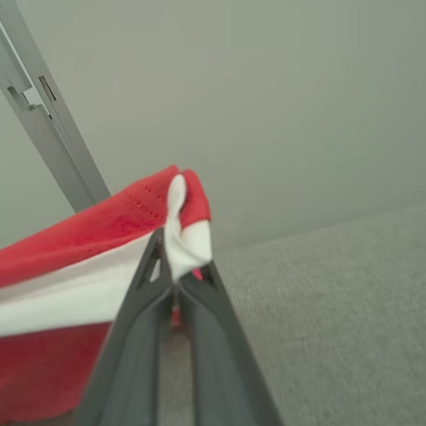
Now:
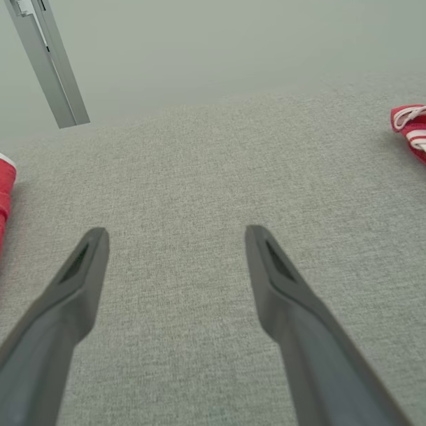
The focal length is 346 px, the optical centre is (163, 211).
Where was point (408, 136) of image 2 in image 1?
out of view
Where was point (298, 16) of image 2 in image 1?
[407, 67]
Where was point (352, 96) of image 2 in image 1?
out of view
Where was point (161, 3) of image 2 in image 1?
[207, 74]
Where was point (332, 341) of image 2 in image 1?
on the gripper
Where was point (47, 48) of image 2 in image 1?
[64, 144]
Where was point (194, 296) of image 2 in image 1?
out of view
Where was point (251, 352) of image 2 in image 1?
out of view
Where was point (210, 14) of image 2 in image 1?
[277, 79]
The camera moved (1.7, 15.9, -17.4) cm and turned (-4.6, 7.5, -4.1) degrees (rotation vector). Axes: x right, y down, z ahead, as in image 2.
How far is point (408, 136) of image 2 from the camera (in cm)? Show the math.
Match in image 1: out of view, so can't triangulate
Depth by eye ≈ 23.3 cm
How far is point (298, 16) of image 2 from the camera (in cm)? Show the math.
Match in image 1: (407, 67)
Lens distortion: too large to triangulate
Depth by eye ≈ 61.7 cm
